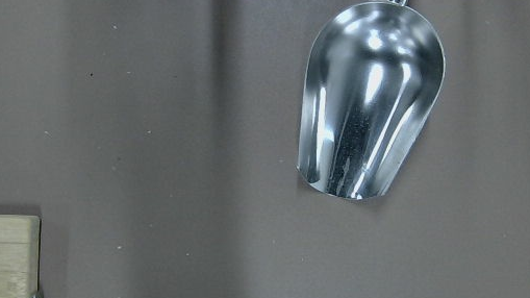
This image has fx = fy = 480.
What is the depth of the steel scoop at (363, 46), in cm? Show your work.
Physical size ≈ 9.3 cm
Opposite edges: (316, 38), (445, 62)
Size in the image = √((445 - 316)² + (62 - 38)²) = 131 px
Depth = focal length × physical size / size in the image = 480 × 9.3 / 131 = 34.1 cm
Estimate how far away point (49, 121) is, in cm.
39.8
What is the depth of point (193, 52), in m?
0.395
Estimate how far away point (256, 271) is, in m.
0.384
